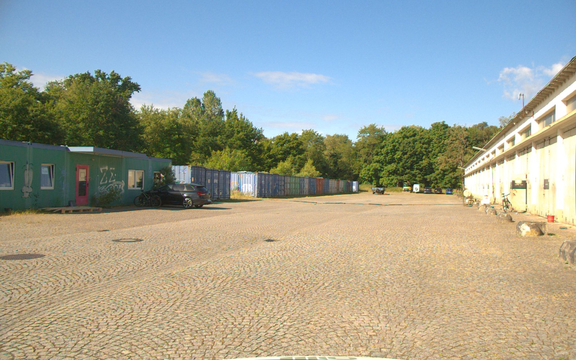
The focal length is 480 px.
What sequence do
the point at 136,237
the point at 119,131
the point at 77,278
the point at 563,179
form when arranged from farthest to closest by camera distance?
the point at 119,131 > the point at 563,179 > the point at 136,237 > the point at 77,278

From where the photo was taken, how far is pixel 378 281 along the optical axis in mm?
7684

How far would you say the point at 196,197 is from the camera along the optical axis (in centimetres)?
2857

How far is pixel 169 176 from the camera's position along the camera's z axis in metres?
33.7

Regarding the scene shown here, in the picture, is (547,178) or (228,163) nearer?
(547,178)

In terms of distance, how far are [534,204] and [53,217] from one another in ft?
77.6

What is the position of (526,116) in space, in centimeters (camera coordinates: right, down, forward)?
(1247, -306, 2581)

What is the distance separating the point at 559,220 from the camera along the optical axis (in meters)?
20.0

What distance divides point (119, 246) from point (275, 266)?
452 cm

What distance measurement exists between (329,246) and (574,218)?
1121cm

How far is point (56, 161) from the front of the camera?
2371cm

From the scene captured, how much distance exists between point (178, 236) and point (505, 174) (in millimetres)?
30447

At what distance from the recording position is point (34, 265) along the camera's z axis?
30.2 ft

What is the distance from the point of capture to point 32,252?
10713 mm

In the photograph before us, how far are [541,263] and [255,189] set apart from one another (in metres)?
42.9

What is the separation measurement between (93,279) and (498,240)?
10.5 meters

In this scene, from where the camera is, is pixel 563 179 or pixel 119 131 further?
pixel 119 131

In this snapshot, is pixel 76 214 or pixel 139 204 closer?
pixel 76 214

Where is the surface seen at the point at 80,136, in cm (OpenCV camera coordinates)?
(-2368, -437, 5411)

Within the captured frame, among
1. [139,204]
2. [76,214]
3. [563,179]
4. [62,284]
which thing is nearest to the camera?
[62,284]

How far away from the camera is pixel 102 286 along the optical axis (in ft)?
24.7

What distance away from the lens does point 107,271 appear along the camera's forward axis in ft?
28.6

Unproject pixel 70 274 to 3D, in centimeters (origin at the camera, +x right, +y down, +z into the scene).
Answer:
(-380, 159, 826)
